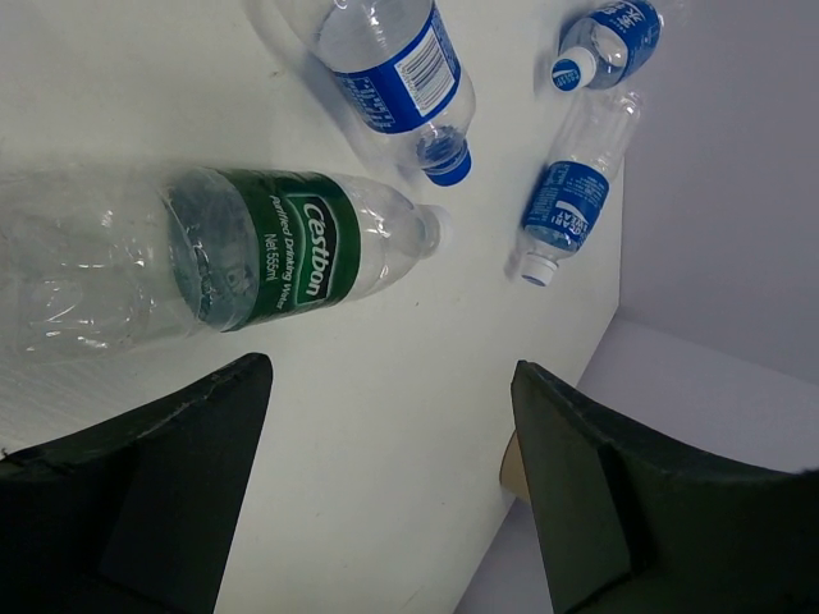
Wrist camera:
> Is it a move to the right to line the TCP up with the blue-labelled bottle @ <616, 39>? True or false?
true
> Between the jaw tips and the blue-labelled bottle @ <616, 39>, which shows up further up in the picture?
The blue-labelled bottle @ <616, 39> is further up in the picture.
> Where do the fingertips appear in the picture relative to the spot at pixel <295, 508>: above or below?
In the picture, the fingertips are above the spot at pixel <295, 508>.
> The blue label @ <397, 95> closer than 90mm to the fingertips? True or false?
false
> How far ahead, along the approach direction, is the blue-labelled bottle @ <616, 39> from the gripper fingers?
Still 341mm.
